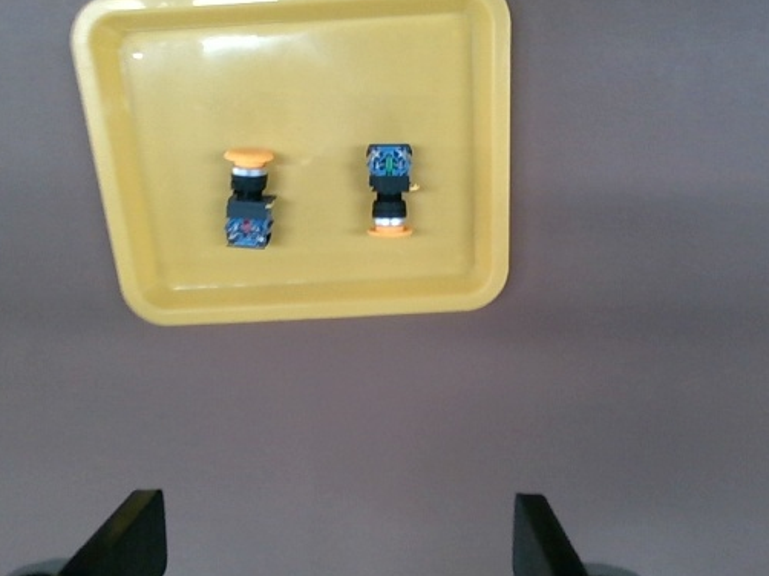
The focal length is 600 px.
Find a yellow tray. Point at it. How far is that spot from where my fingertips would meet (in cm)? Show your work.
Where the fingertips would meet: pixel (346, 506), depth ≈ 16.4 cm
Yellow tray: pixel (311, 72), depth ≈ 48.2 cm
Forward = object depth − fingertip depth = 48.2 − 16.4 = 31.8 cm
Right of the fingertips ≈ -4.9 cm
Down from the fingertips ≈ -23.7 cm
Distance = √(forward² + right² + down²) = √(31.8² + (-4.9)² + (-23.7)²) = 40.0 cm
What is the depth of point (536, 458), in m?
0.595
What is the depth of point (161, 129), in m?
0.497
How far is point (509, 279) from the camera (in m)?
0.536
